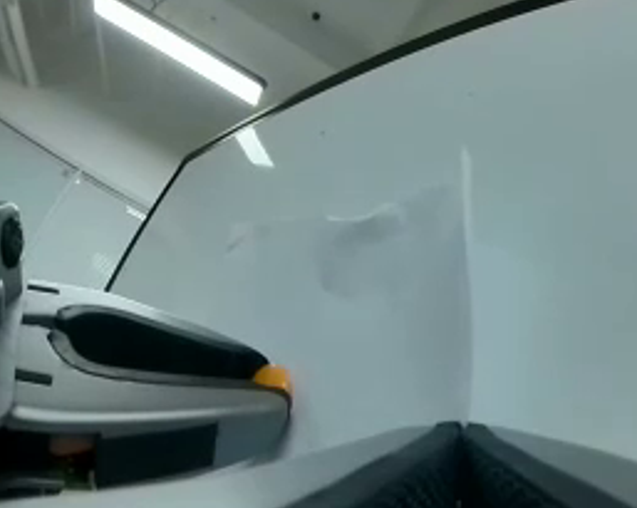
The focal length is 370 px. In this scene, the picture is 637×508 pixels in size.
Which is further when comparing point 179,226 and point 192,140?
point 192,140

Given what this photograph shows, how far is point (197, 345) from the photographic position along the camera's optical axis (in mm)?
182

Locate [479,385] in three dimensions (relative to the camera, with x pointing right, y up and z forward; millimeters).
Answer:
(53, -47, 117)

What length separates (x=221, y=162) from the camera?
1.587 feet

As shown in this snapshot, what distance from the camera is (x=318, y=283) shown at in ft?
0.650

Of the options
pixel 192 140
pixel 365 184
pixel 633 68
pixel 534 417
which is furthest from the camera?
pixel 192 140

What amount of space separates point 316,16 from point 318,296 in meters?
3.066

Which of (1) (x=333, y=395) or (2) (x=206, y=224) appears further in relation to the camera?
(2) (x=206, y=224)

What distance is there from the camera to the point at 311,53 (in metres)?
2.736

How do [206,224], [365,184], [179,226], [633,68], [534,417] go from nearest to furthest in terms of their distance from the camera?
1. [534,417]
2. [633,68]
3. [365,184]
4. [206,224]
5. [179,226]

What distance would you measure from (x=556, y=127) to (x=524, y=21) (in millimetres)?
139

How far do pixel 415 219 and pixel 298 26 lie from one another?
311.6 centimetres

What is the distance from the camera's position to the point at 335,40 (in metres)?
2.774

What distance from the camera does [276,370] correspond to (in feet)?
0.588

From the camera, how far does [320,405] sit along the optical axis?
6.09 inches

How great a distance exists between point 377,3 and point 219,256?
8.951 feet

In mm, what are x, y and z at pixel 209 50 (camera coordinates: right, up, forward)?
(-699, 1163, 2138)

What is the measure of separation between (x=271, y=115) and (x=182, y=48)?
2.102 meters

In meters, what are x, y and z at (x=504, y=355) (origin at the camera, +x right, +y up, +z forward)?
(0.057, -0.034, 0.107)

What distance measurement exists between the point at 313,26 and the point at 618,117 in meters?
3.141

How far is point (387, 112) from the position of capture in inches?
10.20

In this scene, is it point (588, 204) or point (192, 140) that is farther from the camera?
point (192, 140)

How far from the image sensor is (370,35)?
2601 mm
